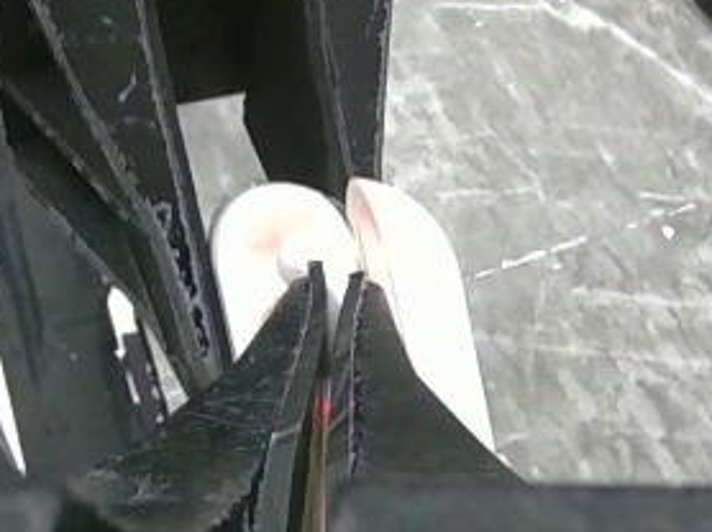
Of the two, pixel (72, 170) and pixel (416, 39), which is closest to the camera?
(A) pixel (416, 39)
(B) pixel (72, 170)
(B)
quick q: pixel (259, 395) farther from cam than pixel (534, 474)?
(A) No
(B) Yes
(A)
Along the viewing direction, how far away is pixel (124, 211)?
(A) 17.5 cm
(B) 36.7 cm
(A)
How far away from the viewer does pixel (47, 313) sit?
(A) 45.2 cm
(B) 30.9 cm
(C) 21.1 cm
(A)
